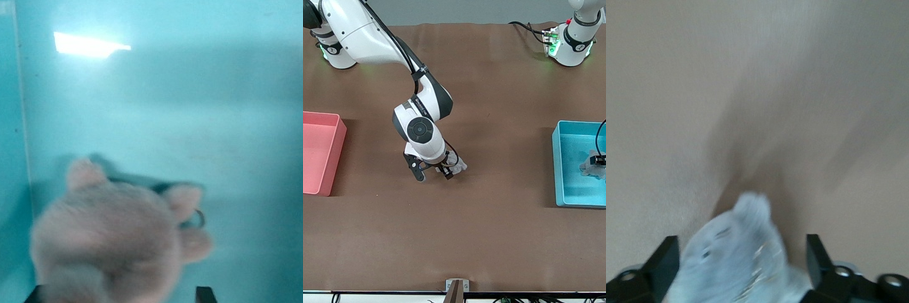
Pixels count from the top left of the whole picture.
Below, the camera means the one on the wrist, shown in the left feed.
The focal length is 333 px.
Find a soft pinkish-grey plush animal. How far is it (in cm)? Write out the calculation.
Position in the image: (111, 260)
Edges: (31, 240), (179, 277)
Size in pixels = √((179 - 31)² + (277 - 240)²) = 153 px
Real size ≈ 8.1 cm
Distance = focal length × real size / size in pixels = 333 × 8.1 / 153 = 17.6 cm
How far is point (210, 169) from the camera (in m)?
0.213
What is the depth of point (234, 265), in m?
0.236
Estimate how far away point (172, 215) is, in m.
0.190
